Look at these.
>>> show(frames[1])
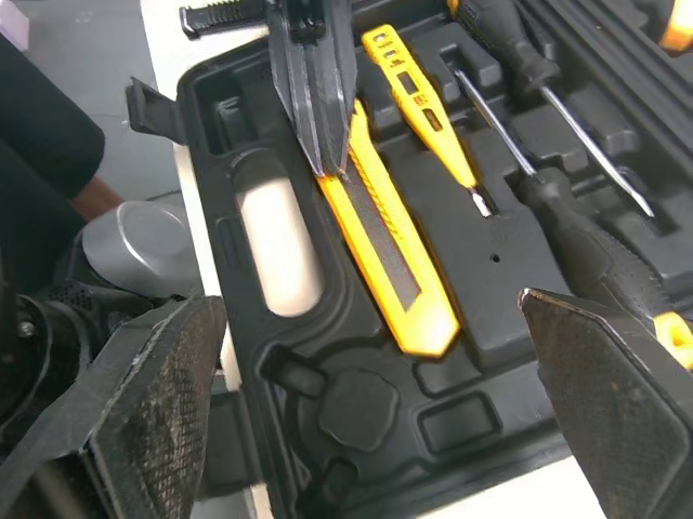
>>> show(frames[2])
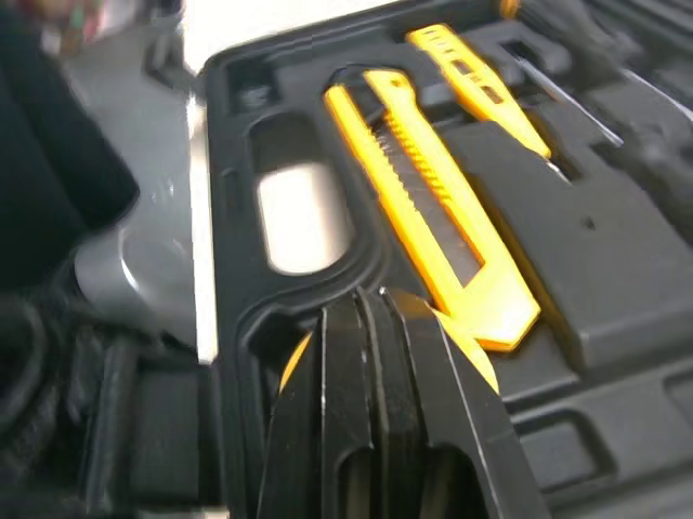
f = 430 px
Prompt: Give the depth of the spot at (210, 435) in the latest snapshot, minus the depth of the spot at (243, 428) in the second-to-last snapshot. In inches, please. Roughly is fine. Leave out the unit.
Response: -2

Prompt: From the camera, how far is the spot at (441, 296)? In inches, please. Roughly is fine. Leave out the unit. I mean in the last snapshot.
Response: 4

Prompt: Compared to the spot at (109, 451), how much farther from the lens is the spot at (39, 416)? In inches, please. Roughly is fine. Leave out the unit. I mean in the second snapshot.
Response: 5

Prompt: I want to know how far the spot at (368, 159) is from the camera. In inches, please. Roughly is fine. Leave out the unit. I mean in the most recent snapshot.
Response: 6

